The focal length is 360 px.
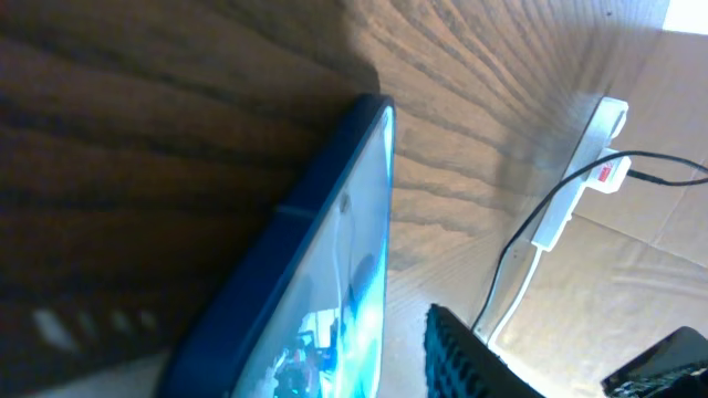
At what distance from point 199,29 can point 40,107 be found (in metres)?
0.022

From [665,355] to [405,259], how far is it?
0.168 metres

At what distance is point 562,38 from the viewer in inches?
7.77

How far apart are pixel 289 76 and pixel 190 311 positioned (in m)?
0.050

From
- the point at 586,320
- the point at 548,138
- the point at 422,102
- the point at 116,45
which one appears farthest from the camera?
the point at 586,320

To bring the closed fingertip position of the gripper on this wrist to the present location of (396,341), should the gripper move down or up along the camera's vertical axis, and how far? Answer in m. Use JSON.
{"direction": "down", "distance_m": 0.042}

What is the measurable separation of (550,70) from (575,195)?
0.311m

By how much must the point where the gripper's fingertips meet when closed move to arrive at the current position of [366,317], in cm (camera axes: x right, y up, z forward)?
(0.4, -0.1, 0.9)

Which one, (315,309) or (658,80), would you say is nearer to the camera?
(315,309)

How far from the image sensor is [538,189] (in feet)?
1.151

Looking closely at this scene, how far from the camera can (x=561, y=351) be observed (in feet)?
2.861

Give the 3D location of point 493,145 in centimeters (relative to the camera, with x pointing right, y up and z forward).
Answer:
(6.9, 2.7, 18.1)

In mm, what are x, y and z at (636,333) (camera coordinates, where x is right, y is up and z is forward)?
(617, -295, 782)

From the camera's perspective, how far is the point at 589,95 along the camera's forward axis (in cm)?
35.7

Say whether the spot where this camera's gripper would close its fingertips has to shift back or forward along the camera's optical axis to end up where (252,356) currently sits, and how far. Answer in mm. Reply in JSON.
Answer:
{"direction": "back", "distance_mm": 37}

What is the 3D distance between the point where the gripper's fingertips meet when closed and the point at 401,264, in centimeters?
5.8

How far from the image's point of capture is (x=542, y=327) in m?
0.899

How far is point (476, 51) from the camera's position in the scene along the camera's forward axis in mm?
121

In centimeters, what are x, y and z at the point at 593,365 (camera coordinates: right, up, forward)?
(55.4, -38.9, 83.1)

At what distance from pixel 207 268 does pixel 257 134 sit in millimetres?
28

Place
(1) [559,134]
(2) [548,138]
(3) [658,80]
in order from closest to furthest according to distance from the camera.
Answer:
1. (2) [548,138]
2. (1) [559,134]
3. (3) [658,80]

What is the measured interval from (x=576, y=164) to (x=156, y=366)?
50.3 cm

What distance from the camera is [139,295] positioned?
62mm

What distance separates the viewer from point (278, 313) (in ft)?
0.209

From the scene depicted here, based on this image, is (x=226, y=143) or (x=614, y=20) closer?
(x=226, y=143)

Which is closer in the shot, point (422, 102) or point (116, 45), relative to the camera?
point (116, 45)

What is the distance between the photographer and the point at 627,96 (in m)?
0.717
